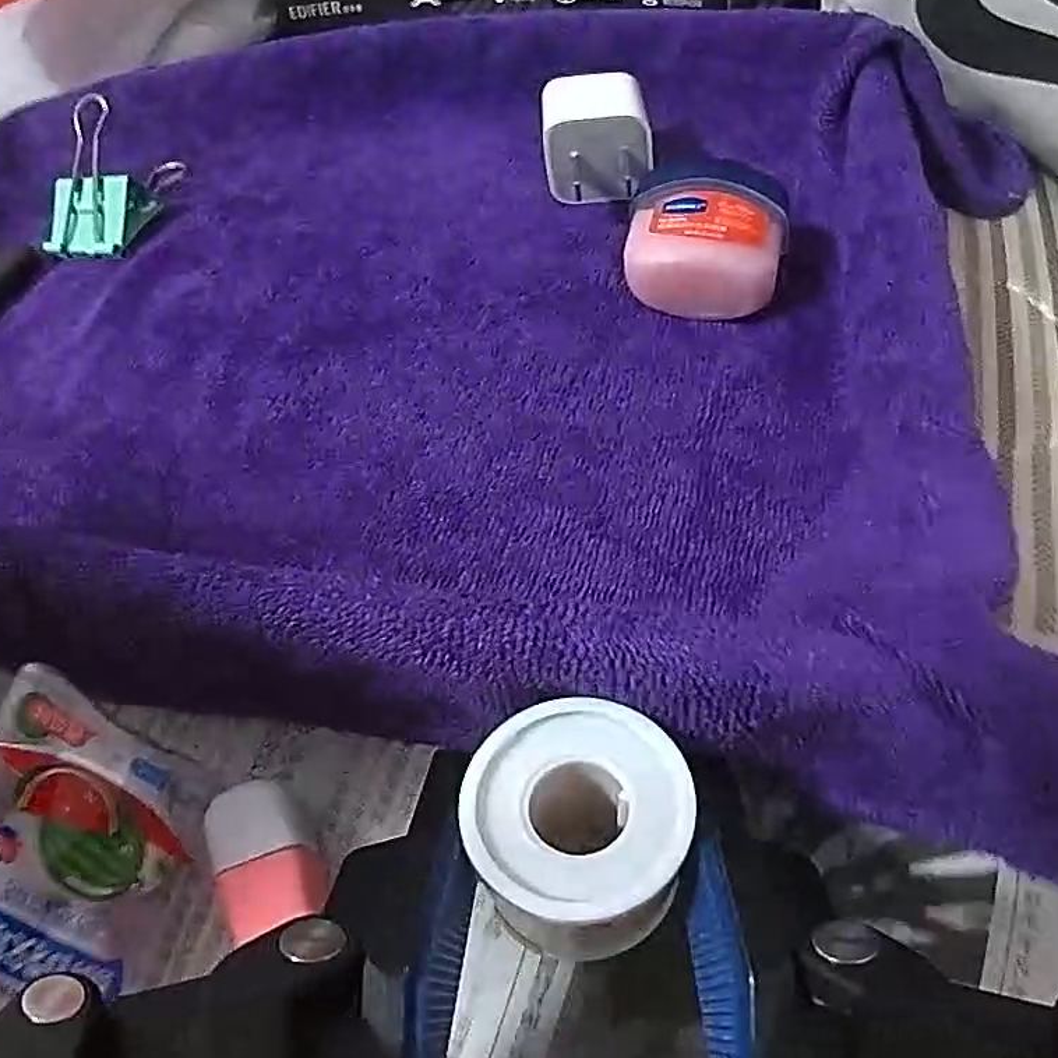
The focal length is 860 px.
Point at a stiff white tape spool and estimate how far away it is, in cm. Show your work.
Location: (579, 792)
Edges: (462, 784), (682, 864)
Apparent size = √((682 − 462)² + (864 − 784)²) = 234 px
Actual size ≈ 2.8 cm
Depth = focal length × actual size ÷ apparent size = 860 × 2.8 ÷ 234 = 10.3 cm
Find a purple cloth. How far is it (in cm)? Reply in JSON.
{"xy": [363, 451], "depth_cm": 17.0}
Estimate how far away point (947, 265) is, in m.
0.141
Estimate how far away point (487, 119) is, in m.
0.237
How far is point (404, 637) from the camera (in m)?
0.108
